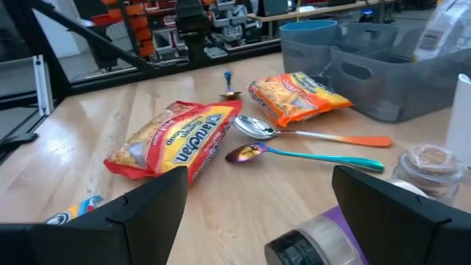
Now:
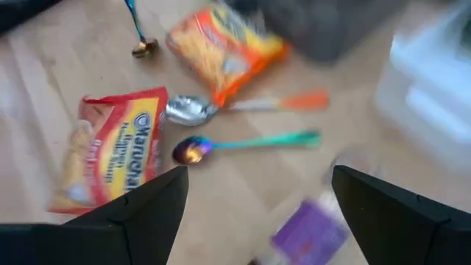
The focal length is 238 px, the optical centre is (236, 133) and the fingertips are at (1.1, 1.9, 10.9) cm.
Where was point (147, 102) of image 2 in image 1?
[223, 108]
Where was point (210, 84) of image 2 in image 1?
[278, 112]
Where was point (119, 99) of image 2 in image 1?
[202, 105]
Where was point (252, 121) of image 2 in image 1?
[310, 147]
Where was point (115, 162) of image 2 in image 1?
[180, 133]
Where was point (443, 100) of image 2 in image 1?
out of view
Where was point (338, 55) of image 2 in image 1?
[401, 116]
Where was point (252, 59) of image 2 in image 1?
[319, 103]
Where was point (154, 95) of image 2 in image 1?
[231, 105]
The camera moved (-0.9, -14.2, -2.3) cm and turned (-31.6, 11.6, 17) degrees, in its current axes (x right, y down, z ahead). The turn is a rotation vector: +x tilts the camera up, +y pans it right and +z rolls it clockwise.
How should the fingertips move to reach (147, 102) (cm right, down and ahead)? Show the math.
Same point in image 1: (223, 108)
Lens distortion: small
With the camera's turn undone = (223, 108) rotated by (31.6, -11.6, -17) degrees = (131, -37)
Shift in y = -37 - 102 = -139 px
Pixels from centre = -37 - 133 = -170 px
Depth = (focal length * move down - pixels from centre * move ahead) / shift = (238 * (-14.2) - (-170) * (-2.3)) / (-139) = (-3379.6 - 391) / (-139) = -3770.6 / (-139) = 27.1 cm
Right of the camera = (x - centre x) * depth / focal length = (147 - 236) * 27.1 / 238 = -10.1 cm
Down from the camera = (y - centre y) * depth / focal length = (102 - 133) * 27.1 / 238 = -3.5 cm
Offset = (right, down, depth) - fingertips = (-10.1, -3.5, 27.1) - (1.1, 1.9, 10.9) = (-11.2, -5.4, 16.2) cm
Between the fingers? no
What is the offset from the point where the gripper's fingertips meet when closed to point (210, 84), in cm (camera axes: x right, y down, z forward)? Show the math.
Same point in image 1: (278, 112)
Lens distortion: small
With the camera's turn undone = (278, 112) rotated by (31.6, -11.6, -17) degrees = (200, -48)
Shift in y = -48 - 84 = -132 px
Pixels from centre = -48 - 133 = -181 px
Depth = (focal length * move down - pixels from centre * move ahead) / shift = (238 * (-14.2) - (-181) * (-2.3)) / (-132) = (-3379.6 - 416.3) / (-132) = -3795.9 / (-132) = 28.8 cm
Right of the camera = (x - centre x) * depth / focal length = (210 - 236) * 28.8 / 238 = -3.1 cm
Down from the camera = (y - centre y) * depth / focal length = (84 - 133) * 28.8 / 238 = -5.9 cm
Offset = (right, down, depth) - fingertips = (-3.1, -5.9, 28.8) - (1.1, 1.9, 10.9) = (-4.2, -7.8, 17.9) cm
Between the fingers? no
